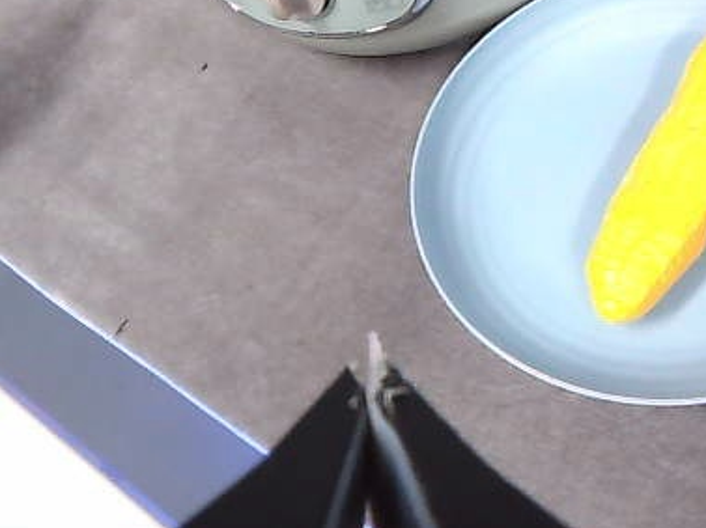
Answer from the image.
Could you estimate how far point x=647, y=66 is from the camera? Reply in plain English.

It's 36.9 cm away.

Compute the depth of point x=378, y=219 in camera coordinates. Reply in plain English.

The depth is 39.6 cm.

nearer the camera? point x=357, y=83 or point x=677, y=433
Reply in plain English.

point x=677, y=433

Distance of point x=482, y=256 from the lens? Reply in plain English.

About 36.0 cm from the camera.

